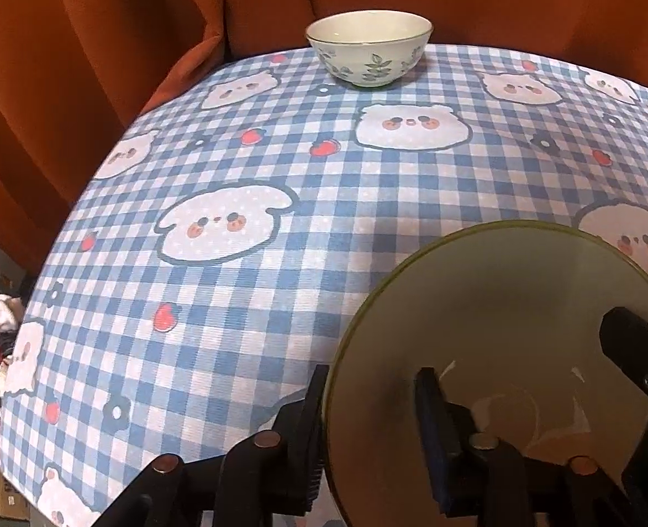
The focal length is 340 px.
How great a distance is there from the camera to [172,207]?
0.278 metres

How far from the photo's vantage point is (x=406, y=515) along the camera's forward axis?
85 mm

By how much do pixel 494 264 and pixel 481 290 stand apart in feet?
0.035

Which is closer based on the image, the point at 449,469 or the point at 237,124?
the point at 449,469

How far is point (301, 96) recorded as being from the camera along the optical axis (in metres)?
0.342

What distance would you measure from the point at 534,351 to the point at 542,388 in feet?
0.056

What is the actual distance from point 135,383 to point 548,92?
49.3 centimetres

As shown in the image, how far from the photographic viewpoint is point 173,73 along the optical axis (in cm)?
39.5

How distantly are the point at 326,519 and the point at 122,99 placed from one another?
60.0 cm

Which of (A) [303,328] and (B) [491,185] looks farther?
(B) [491,185]

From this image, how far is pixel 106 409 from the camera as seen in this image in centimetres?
18.8

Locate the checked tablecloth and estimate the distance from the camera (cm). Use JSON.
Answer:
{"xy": [258, 288], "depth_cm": 21.6}

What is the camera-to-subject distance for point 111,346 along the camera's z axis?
214 millimetres

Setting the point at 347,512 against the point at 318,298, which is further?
the point at 318,298

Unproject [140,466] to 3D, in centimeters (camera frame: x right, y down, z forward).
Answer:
(-12.1, 12.2, 16.4)

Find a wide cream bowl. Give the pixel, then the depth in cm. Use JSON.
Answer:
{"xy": [507, 299], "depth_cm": 11.0}

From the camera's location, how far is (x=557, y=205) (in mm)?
211

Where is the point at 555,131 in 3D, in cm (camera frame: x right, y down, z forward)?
(22.0, -13.6, 25.9)

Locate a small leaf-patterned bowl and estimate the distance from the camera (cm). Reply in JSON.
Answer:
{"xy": [369, 48], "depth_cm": 25.4}

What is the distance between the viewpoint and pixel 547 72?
0.331 metres
